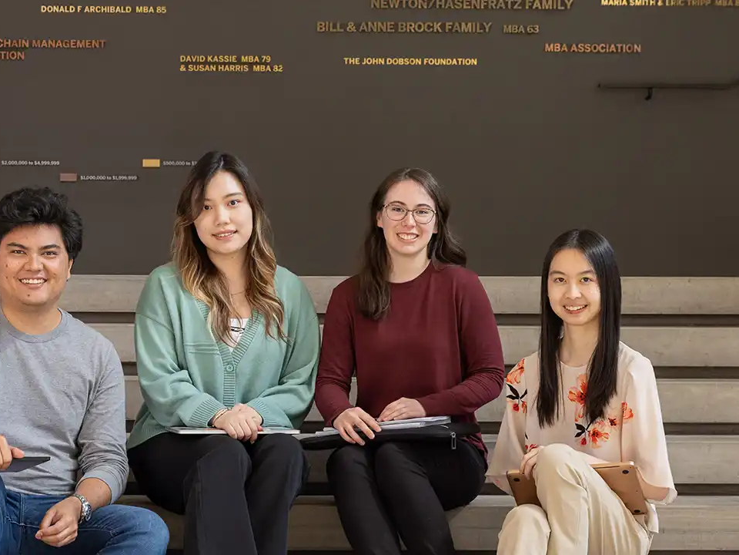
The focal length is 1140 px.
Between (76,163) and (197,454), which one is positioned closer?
(197,454)

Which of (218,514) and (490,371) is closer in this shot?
(218,514)

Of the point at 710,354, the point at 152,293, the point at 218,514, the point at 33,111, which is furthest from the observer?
the point at 33,111

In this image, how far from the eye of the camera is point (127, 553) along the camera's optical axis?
7.06 ft

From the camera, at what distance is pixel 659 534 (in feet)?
9.47

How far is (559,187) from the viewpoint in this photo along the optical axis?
19.5ft

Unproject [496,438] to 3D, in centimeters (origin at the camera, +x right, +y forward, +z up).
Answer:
(35, 318, -45)

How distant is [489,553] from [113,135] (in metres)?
3.62

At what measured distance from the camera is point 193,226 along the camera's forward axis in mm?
2688

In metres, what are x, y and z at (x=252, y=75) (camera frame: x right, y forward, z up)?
(-0.61, 5.83, 1.04)

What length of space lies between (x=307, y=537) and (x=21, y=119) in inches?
144

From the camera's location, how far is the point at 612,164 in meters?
5.92

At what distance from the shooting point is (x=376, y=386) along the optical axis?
2.74m

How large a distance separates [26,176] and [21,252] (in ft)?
12.0

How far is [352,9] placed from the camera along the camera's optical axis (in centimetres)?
580

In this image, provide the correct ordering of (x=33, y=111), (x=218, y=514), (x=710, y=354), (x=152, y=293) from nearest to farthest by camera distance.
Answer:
(x=218, y=514), (x=152, y=293), (x=710, y=354), (x=33, y=111)

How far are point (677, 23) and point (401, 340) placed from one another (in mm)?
3742

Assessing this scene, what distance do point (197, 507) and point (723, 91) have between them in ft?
14.6

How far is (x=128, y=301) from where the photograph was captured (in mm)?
3700

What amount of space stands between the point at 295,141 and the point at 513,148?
1.12 meters

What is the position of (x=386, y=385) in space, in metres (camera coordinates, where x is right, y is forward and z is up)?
(0.04, 2.73, -0.26)

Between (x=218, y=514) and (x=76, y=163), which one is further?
(x=76, y=163)

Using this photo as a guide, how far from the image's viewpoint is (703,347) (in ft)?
11.8
